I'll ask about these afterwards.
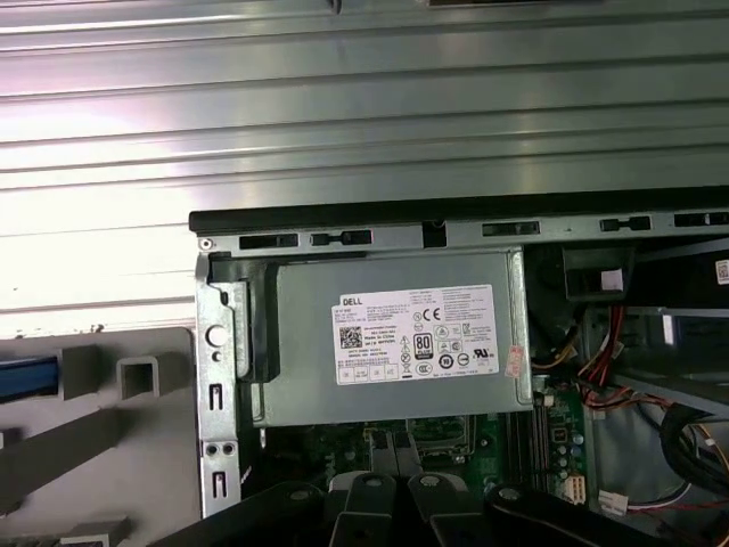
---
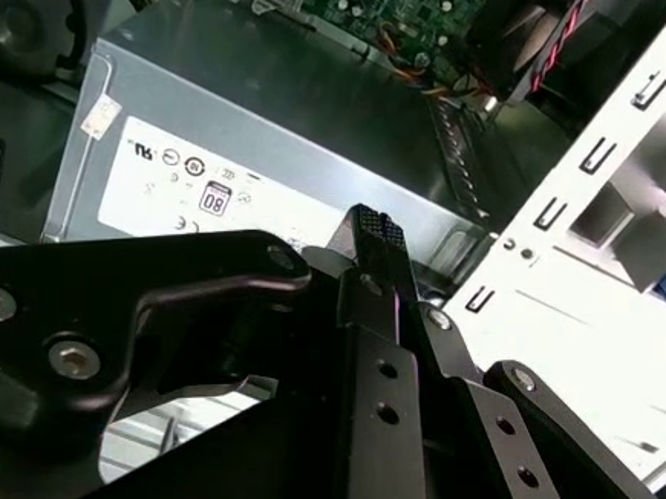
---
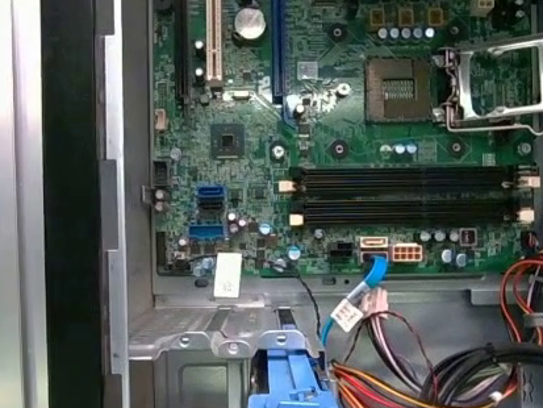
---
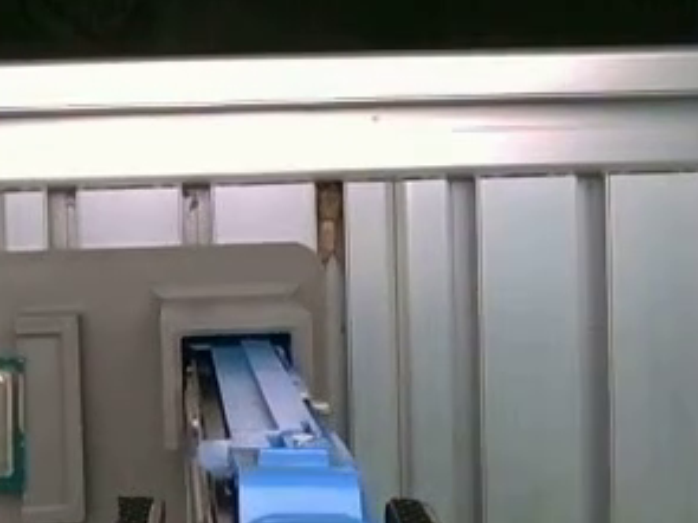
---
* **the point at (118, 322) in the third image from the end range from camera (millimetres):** 80
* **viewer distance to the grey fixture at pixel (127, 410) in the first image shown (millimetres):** 360
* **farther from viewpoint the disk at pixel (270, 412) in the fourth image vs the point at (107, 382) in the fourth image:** point at (107, 382) in the fourth image
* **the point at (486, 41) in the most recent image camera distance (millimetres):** 1131
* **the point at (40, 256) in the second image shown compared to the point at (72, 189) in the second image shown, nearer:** point at (40, 256) in the second image shown
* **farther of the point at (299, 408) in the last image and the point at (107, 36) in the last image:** point at (107, 36) in the last image
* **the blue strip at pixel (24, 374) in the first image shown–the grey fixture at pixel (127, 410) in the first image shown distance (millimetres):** 86
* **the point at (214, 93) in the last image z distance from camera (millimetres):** 271
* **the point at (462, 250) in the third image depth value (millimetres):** 334
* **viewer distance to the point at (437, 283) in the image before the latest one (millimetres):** 343
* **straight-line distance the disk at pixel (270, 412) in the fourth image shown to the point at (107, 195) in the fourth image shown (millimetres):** 119
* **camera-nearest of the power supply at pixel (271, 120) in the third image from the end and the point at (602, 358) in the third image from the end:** power supply at pixel (271, 120) in the third image from the end
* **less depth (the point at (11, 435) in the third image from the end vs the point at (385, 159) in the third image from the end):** point at (11, 435) in the third image from the end
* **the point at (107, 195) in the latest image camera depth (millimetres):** 270
